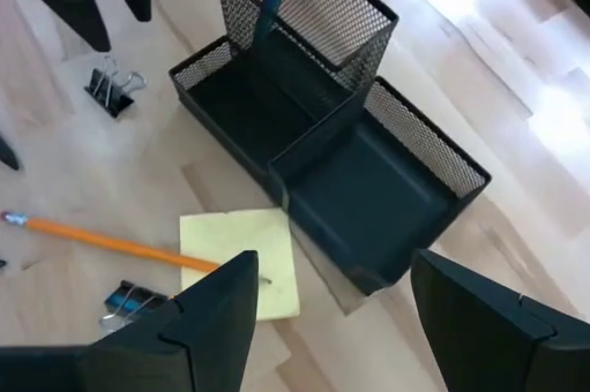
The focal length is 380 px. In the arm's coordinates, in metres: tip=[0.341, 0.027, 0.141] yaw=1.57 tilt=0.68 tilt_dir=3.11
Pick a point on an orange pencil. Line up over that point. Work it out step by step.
Orange pencil: pixel (38, 224)
Where the gripper would land: (317, 304)
Offset right in the picture ≈ -0.189 m
Offset up in the picture ≈ 0.050 m
Picture right, in the arm's axes = (cos(yaw), sin(yaw)) = (cos(1.57), sin(1.57)) = (0.001, 1.000)
Picture up, in the arm's axes = (-sin(yaw), cos(yaw)) = (-1.000, 0.001)
Move = offset right × picture right + offset up × picture up = -0.189 × (0.001, 1.000) + 0.050 × (-1.000, 0.001) = (-0.050, -0.189) m
New position = tip + move = (0.341, 0.027) + (-0.050, -0.189) = (0.291, -0.162) m
Distance to move = √((-0.050)² + (-0.189)²) = 0.196 m
Lined up before moving (within 0.02 m)? 0.196 ≥ 0.02, so no
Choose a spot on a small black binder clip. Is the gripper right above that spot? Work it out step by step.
Small black binder clip: pixel (110, 92)
Where the gripper would land: (317, 304)
Offset right in the picture ≈ -0.160 m
Offset up in the picture ≈ 0.157 m
Picture right, in the arm's axes = (cos(yaw), sin(yaw)) = (cos(1.57), sin(1.57)) = (0.001, 1.000)
Picture up, in the arm's axes = (-sin(yaw), cos(yaw)) = (-1.000, 0.001)
Move = offset right × picture right + offset up × picture up = -0.160 × (0.001, 1.000) + 0.157 × (-1.000, 0.001) = (-0.157, -0.160) m
New position = tip + move = (0.341, 0.027) + (-0.157, -0.160) = (0.184, -0.133) m
Distance to move = √((-0.157)² + (-0.160)²) = 0.224 m
Lined up (within 0.02 m)? 0.224 ≥ 0.02, so no
